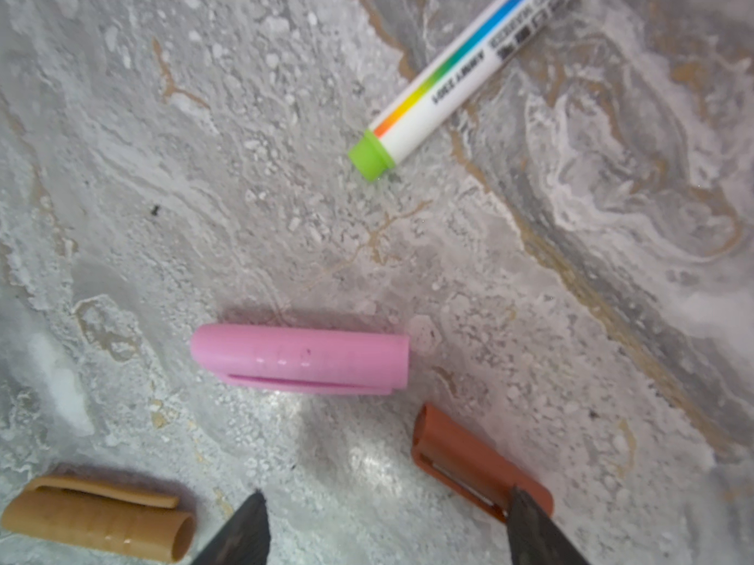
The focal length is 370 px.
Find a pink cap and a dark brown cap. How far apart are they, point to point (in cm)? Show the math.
Pink cap: pixel (306, 359), depth ~ 9.5 cm
Dark brown cap: pixel (470, 466), depth ~ 9.7 cm
Gap across the image ~ 5.0 cm
Depth gap = 9.7 - 9.5 = 0.2 cm
Total distance = sqrt(gap across the image**2 + depth gap**2) = sqrt(5.0**2 + 0.2**2) = 5.0 cm
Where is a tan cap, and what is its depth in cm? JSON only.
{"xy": [101, 523], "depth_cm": 11.2}
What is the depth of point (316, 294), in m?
0.102
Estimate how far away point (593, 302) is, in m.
0.095
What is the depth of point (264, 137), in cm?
9.6
